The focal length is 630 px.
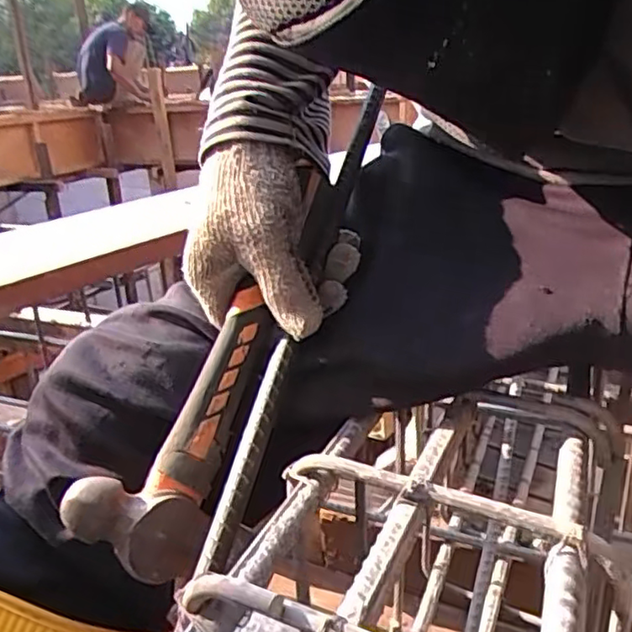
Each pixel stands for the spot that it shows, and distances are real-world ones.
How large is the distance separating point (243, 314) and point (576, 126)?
0.665ft

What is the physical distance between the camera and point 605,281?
31.8 centimetres

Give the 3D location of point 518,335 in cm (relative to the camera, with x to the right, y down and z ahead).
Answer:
(10.5, 1.0, 32.5)

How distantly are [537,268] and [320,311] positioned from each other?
0.121 m

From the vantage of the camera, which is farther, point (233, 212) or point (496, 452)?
point (496, 452)

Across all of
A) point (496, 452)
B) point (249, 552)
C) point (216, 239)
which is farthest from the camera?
point (496, 452)

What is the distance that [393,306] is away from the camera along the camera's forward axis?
0.371m

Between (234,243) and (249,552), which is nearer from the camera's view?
(249,552)

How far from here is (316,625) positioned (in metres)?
0.211

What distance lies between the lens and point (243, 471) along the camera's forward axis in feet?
1.075

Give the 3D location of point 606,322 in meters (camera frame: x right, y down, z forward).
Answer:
(0.145, 0.003, 0.311)

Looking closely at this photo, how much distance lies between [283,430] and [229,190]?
0.459 ft

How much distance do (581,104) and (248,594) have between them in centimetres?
24.4

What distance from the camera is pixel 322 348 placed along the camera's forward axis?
36.4cm

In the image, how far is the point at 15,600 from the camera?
14.71 inches

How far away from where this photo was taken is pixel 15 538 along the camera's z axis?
1.376 ft

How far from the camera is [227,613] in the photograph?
0.233 m

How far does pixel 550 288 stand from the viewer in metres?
0.331

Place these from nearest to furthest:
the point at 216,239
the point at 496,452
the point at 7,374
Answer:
the point at 216,239 < the point at 496,452 < the point at 7,374

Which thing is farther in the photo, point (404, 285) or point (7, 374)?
point (7, 374)

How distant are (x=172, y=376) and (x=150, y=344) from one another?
2.4 cm

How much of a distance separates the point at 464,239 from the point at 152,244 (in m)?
0.373

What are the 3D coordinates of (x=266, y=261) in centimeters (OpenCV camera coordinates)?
(-2.8, -3.0, 35.0)
